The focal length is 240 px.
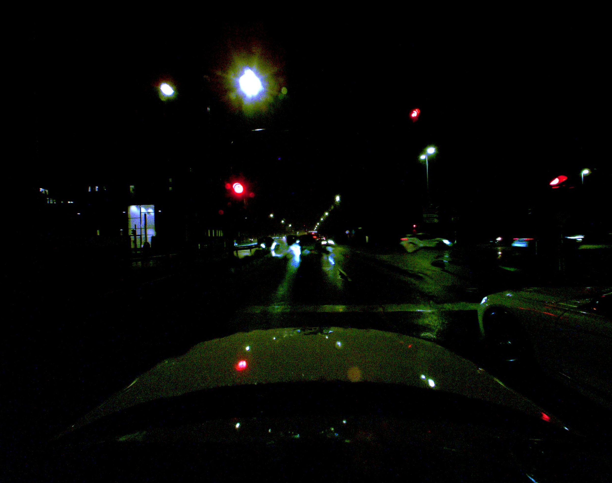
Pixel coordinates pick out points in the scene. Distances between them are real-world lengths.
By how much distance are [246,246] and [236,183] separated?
394 inches

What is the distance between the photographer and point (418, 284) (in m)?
7.44

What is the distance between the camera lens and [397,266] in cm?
1161

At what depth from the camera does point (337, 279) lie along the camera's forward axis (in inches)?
340

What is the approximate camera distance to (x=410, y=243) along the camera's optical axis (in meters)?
23.2

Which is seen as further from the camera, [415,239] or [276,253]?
[415,239]

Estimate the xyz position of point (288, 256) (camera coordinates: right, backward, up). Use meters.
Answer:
(-1.33, -18.51, -1.18)

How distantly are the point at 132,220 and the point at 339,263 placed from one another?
26595mm

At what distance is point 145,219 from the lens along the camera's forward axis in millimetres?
28768

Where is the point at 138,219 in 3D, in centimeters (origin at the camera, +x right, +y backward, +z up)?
(-1964, -2828, 252)

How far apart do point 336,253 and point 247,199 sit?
1275 centimetres

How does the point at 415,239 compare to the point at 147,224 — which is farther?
the point at 147,224

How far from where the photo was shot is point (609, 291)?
1948 millimetres

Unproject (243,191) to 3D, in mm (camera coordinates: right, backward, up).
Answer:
(-2303, -8852, 1829)

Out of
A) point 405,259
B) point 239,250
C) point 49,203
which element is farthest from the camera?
point 239,250

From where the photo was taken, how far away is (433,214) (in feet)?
83.2

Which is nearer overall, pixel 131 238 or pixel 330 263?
pixel 330 263

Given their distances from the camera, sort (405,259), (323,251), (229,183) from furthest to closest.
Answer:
(323,251)
(405,259)
(229,183)

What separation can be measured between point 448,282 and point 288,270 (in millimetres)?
6566

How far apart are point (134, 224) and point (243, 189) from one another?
26190 mm

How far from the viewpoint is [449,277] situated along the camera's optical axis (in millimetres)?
8515

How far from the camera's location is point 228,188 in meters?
8.82

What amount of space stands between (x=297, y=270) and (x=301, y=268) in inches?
28.0
